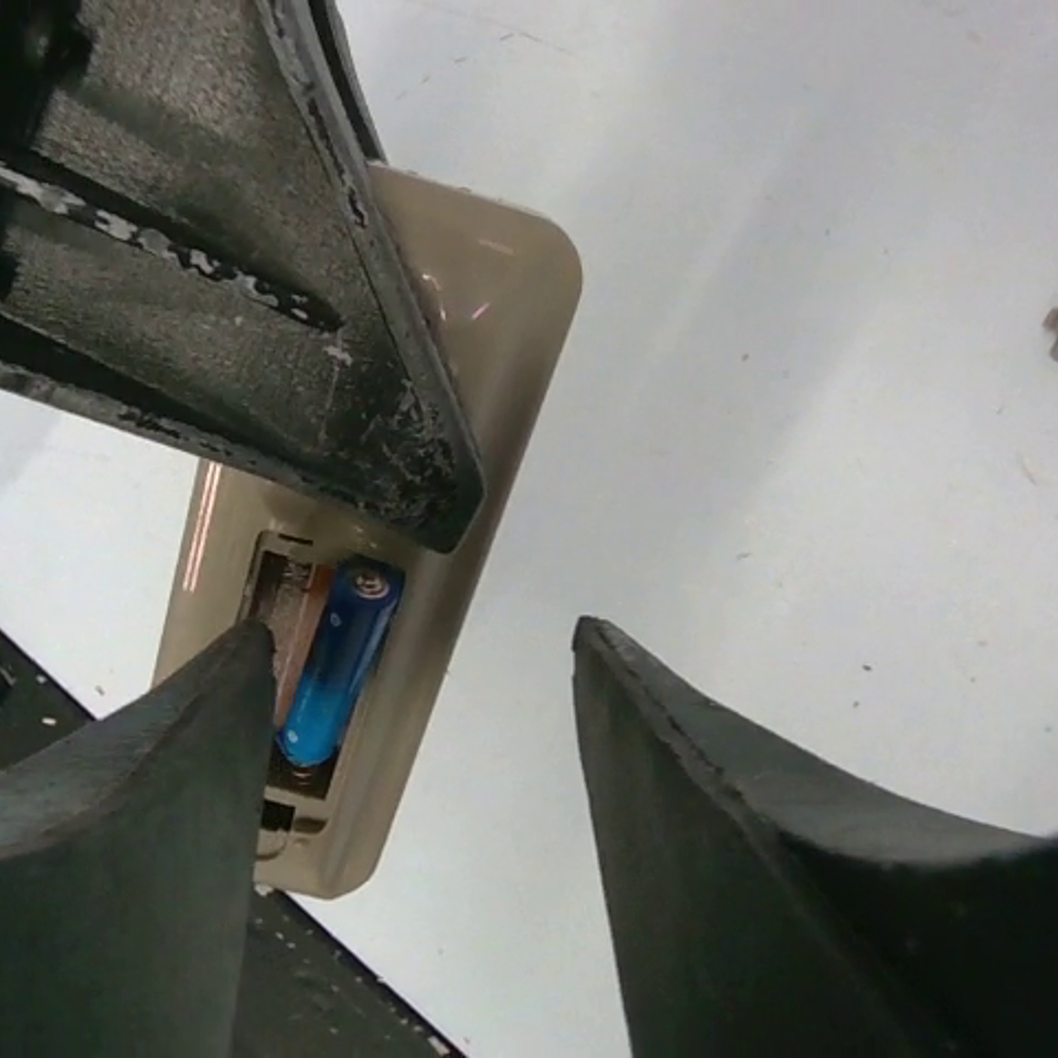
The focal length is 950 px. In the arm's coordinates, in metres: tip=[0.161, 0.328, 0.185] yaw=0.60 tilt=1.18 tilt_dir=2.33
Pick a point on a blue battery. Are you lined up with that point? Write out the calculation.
Blue battery: pixel (362, 594)
Going straight down, the gripper lands at: (432, 645)
Gap right in the image: about -0.008 m
Gap up in the image: about 0.006 m
Image right, in the arm's axes = (cos(yaw), sin(yaw)) = (cos(0.60), sin(0.60)) = (0.825, 0.565)
Image up, in the arm's axes = (-sin(yaw), cos(yaw)) = (-0.565, 0.825)
Move = gap right * image right + gap up * image up = -0.008 * (0.825, 0.565) + 0.006 * (-0.565, 0.825) = (-0.010, 0.000) m
Goal = tip + move = (0.161, 0.328) + (-0.010, 0.000) = (0.151, 0.328) m
Length of the move = sqrt((-0.010)^2 + 0.000^2) = 0.010 m
Lined up (within 0.02 m)? 0.010 < 0.02, so yes
